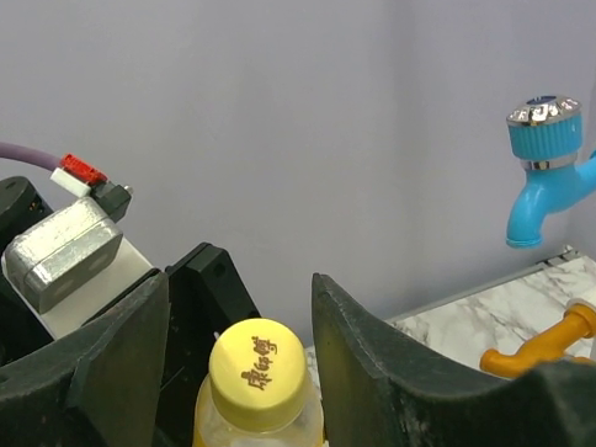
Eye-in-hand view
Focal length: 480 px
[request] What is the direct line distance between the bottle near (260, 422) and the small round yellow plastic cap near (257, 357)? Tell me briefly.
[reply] ~0.019 meters
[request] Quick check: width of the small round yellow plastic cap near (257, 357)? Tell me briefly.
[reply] I'd say 0.028 meters.
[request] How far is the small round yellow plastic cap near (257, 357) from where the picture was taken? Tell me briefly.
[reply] 0.142 meters, roughly.
